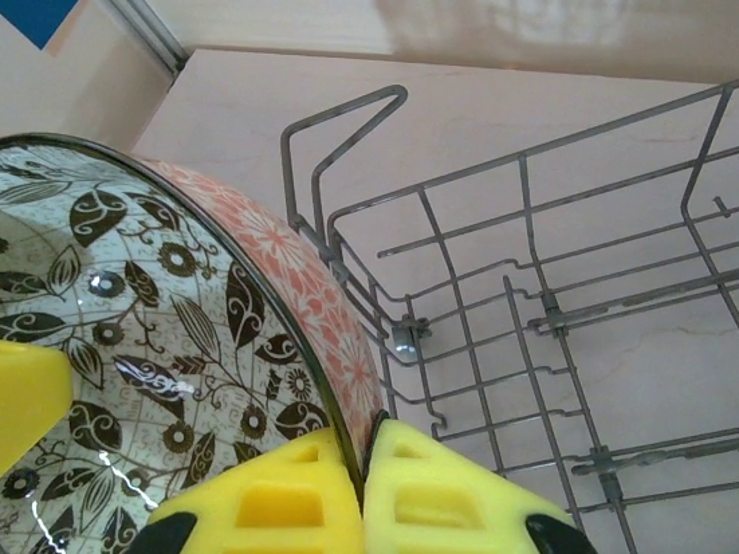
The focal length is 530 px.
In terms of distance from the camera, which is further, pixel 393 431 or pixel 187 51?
pixel 187 51

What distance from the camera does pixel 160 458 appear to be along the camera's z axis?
0.472ft

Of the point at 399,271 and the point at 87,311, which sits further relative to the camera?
the point at 399,271

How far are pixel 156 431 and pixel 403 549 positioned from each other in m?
0.108

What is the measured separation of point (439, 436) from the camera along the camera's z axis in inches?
16.14

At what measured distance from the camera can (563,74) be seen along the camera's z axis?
51.3 centimetres

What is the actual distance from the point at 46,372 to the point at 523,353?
30.6 cm

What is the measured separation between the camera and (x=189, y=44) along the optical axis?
2.437 ft

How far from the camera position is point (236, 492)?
0.227ft

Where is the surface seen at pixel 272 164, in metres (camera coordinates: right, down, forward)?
(-0.109, -0.127, 0.589)

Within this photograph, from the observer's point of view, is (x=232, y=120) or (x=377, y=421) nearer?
(x=377, y=421)

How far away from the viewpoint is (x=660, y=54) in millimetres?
465

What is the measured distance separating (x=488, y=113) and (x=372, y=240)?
173mm

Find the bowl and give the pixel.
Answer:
(130, 334)

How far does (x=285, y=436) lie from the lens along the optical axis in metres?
0.134

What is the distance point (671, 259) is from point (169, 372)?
1.262 ft

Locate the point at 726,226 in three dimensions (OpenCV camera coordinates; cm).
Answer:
(26.4, -3.8, 39.4)

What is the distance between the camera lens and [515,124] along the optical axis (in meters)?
0.507
